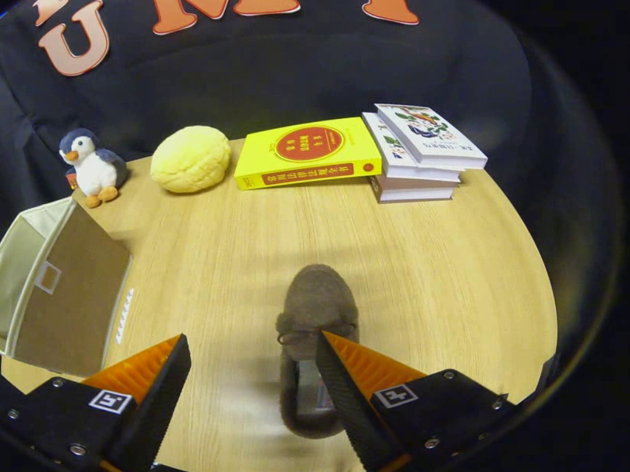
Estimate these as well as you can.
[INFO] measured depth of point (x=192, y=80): 47.8 centimetres
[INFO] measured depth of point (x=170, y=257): 36.2 centimetres
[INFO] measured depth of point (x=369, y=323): 29.6 centimetres
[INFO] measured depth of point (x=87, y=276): 24.1 centimetres
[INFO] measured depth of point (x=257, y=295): 32.3 centimetres
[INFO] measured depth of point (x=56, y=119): 45.7 centimetres
